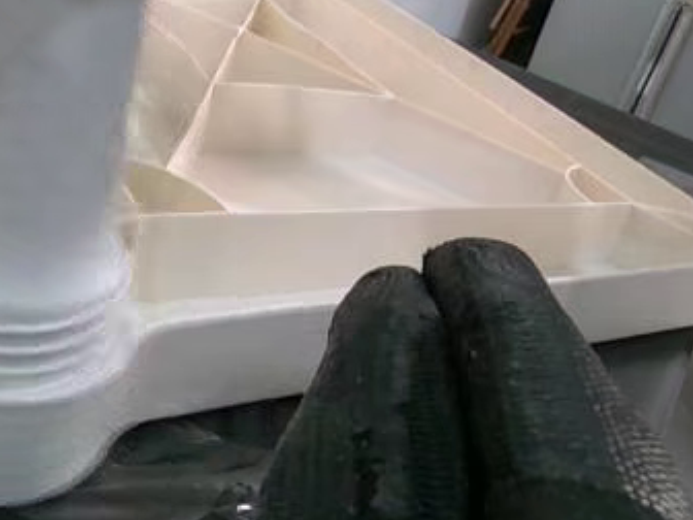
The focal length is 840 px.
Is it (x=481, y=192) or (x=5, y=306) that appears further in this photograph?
(x=481, y=192)

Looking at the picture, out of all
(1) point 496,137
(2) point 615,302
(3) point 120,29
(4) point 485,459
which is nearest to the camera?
(4) point 485,459

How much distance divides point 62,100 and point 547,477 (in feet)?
0.444

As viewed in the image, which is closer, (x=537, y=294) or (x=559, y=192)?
(x=537, y=294)

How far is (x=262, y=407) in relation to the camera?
9.98 inches

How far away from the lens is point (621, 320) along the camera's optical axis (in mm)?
320

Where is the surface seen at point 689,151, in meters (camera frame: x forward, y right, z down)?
(0.621, 0.259, -0.081)

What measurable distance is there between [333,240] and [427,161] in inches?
5.28

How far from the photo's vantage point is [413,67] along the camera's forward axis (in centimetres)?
47.9

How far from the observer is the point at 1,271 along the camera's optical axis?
181mm

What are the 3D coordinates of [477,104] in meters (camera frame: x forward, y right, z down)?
(0.442, 0.070, -0.083)

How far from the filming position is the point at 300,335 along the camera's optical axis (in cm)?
23.7

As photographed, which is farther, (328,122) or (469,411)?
(328,122)

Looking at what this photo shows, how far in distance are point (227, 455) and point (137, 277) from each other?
0.056 m

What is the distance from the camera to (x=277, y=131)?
14.54 inches

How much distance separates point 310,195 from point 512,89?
159mm

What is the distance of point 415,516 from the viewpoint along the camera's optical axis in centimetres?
6.2

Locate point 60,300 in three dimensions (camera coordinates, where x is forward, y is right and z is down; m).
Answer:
(0.184, -0.062, 0.009)

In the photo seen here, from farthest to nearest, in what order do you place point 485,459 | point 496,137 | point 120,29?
point 496,137, point 120,29, point 485,459

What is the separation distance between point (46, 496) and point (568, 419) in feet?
0.568

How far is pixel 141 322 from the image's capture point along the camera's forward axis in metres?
0.213

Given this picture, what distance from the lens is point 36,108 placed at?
0.547ft

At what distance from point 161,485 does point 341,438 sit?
0.166 metres
